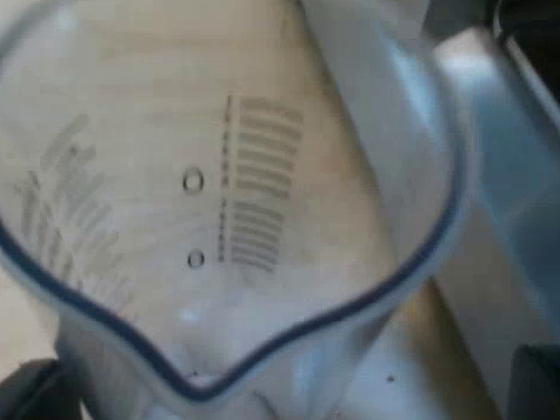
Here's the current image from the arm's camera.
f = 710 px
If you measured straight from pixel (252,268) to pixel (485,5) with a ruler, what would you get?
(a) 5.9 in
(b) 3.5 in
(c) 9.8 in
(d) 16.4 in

b

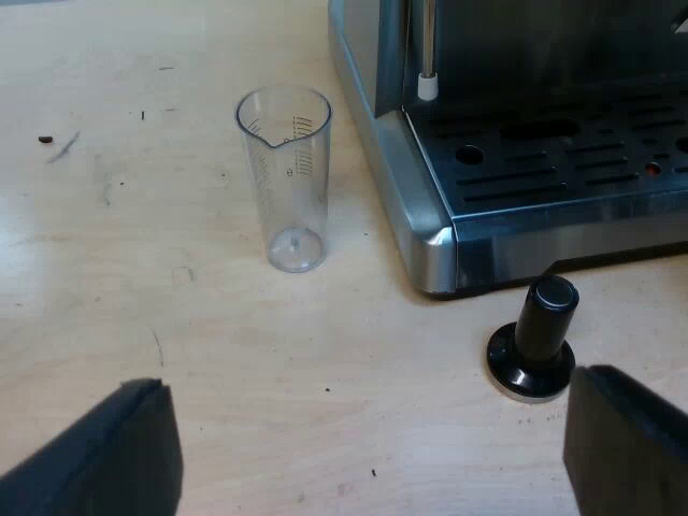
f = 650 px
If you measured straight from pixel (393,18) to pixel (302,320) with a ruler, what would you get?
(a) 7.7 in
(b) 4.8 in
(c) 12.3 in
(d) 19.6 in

a

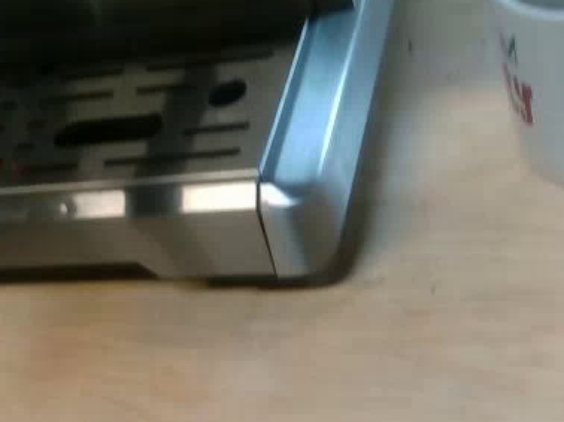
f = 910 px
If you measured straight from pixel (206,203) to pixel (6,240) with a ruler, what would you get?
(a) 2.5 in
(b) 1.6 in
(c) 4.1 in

c

